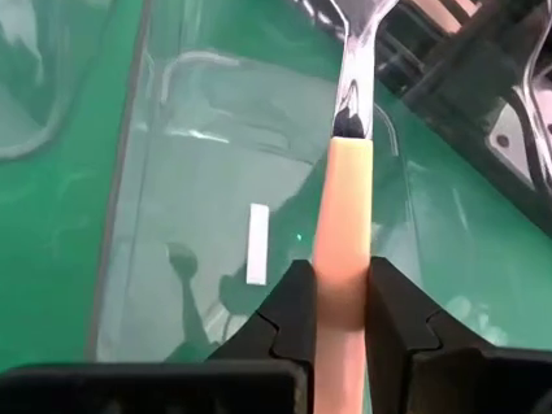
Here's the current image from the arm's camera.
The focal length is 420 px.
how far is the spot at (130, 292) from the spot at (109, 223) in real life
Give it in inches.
Estimated: 1.3 in.
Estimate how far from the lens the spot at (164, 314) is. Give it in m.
Somewhere near 0.179 m.
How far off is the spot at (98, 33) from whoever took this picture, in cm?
Looks like 22.4 cm.
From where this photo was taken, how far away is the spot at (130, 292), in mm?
Looks like 179 mm.
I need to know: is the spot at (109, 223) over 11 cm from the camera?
yes
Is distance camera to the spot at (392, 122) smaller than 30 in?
yes
